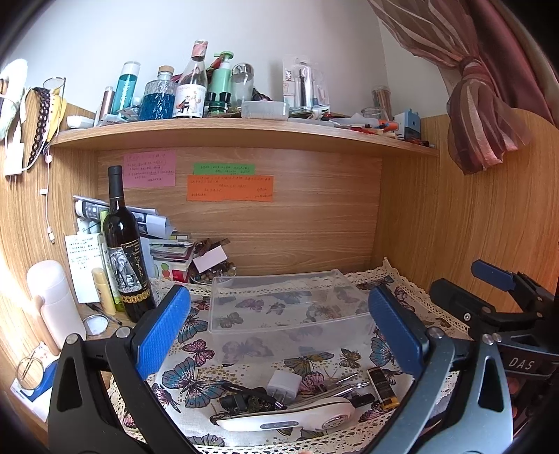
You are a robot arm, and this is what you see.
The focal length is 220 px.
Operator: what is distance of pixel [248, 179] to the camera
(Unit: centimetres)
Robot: It's roughly 49.5 centimetres from the lens.
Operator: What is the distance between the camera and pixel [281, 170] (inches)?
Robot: I'd say 19.9 inches.
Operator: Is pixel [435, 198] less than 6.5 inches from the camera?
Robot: No.
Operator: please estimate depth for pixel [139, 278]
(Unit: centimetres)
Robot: Its depth is about 31.3 centimetres.
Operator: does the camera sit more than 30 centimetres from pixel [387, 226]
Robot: Yes.
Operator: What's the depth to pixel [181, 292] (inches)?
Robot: I'd estimate 3.7 inches.
